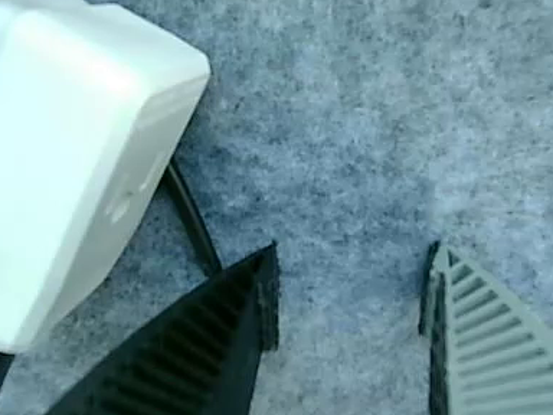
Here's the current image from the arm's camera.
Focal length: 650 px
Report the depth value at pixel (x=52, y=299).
4.1 inches
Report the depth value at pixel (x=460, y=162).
4.9 inches
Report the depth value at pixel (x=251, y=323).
4.5 inches
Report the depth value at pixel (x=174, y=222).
5.4 inches
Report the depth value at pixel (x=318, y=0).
4.7 inches
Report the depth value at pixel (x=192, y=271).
5.5 inches
